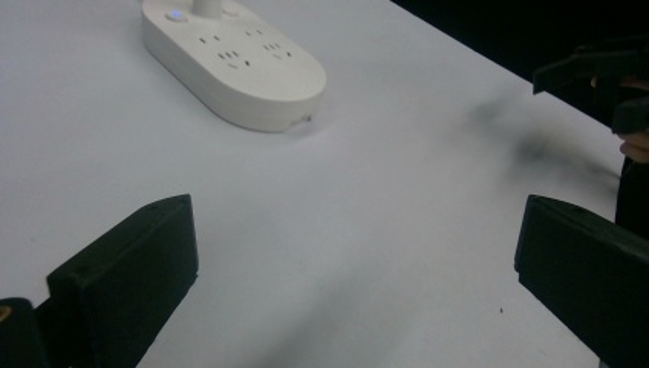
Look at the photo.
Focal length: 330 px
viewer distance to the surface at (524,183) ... 12 inches.
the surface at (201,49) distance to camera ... 10 inches.
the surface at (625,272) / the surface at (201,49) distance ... 10 inches.
